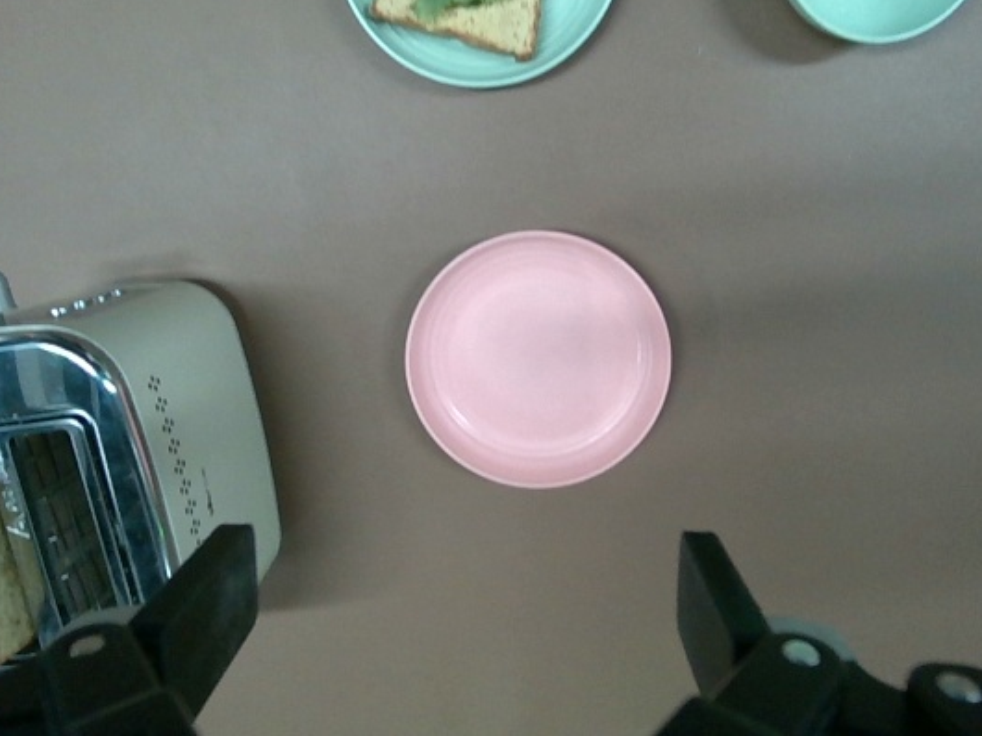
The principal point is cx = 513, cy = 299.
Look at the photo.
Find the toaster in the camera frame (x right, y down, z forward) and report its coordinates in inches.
(-8.7, 3.0, 15.4)

